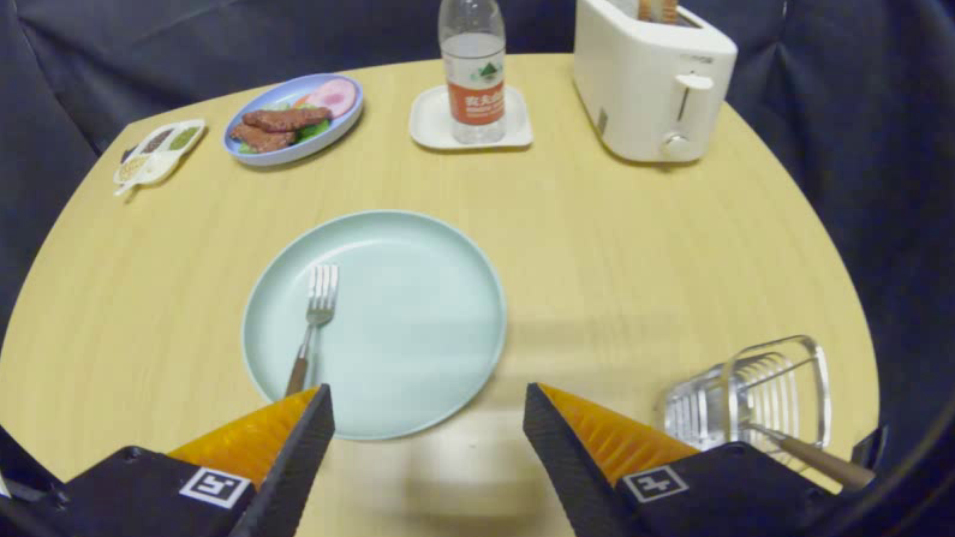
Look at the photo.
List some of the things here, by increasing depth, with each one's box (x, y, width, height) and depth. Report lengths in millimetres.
1. light blue plate: [243, 210, 263, 230]; 289 mm
2. fork: [285, 264, 54, 131]; 328 mm
3. brown sausage: [244, 106, 88, 26]; 468 mm
4. white square plate: [410, 84, 123, 67]; 472 mm

